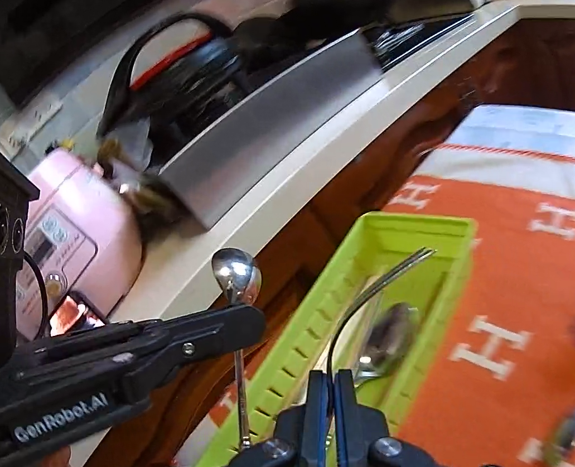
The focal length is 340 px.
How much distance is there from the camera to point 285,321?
0.436 metres

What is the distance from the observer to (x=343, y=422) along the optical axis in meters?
0.083

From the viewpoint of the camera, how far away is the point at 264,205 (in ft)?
1.169

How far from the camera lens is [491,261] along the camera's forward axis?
0.859 feet

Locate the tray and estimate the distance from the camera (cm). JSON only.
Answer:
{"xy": [416, 230], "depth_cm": 29.8}

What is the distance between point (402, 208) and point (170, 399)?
0.356 meters

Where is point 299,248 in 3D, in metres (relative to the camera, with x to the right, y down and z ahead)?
(0.015, 0.018, 0.417)

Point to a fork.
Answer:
[366, 297]

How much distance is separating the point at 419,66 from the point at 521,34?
1.716 feet

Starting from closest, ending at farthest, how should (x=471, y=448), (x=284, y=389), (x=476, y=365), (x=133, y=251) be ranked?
1. (x=471, y=448)
2. (x=476, y=365)
3. (x=284, y=389)
4. (x=133, y=251)

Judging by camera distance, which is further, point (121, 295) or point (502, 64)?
point (502, 64)

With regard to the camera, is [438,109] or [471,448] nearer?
[471,448]

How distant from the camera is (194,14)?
0.424 meters

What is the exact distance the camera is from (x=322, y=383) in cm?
10.4

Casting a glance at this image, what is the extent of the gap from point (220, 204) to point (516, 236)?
1.028 ft

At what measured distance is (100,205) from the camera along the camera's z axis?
1.234 ft

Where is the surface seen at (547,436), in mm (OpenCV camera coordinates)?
(162, 121, 138)

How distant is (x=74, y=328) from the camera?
12.64 inches

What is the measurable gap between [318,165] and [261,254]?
120 millimetres
